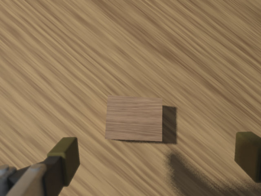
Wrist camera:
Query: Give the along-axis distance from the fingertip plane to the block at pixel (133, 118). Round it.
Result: 4 inches
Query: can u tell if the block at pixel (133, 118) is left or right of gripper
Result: left
